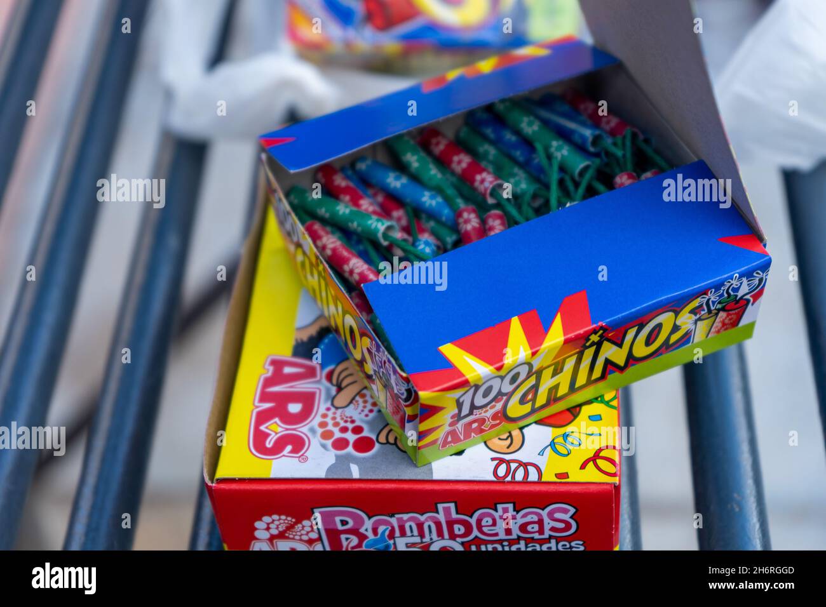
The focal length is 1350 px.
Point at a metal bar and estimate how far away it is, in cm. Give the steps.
Position in the image: (143, 367)
Edges: (94, 546), (187, 143)
Size in pixels = sqrt((187 - 94)**2 + (546 - 143)**2) = 414 px
Actual size ~ 13.9 cm
Depth = focal length * actual size / size in pixels = 1350 * 13.9 / 414 = 45.3 cm
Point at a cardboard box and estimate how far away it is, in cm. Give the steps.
Position in the image: (356, 458)
Edges: (217, 389), (617, 534)
Size in pixels = sqrt((617 - 217)**2 + (534 - 389)**2) = 425 px
Actual size ~ 12.3 cm
Depth = focal length * actual size / size in pixels = 1350 * 12.3 / 425 = 39.1 cm
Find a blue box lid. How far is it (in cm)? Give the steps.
Position in the image: (569, 269)
Edges: (384, 329), (741, 220)
Size in pixels = sqrt((741 - 384)**2 + (329 - 220)**2) = 373 px
Actual size ~ 10.7 cm
Depth = focal length * actual size / size in pixels = 1350 * 10.7 / 373 = 38.7 cm
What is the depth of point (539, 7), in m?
0.59
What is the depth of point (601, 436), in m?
0.39
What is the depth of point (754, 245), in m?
0.39
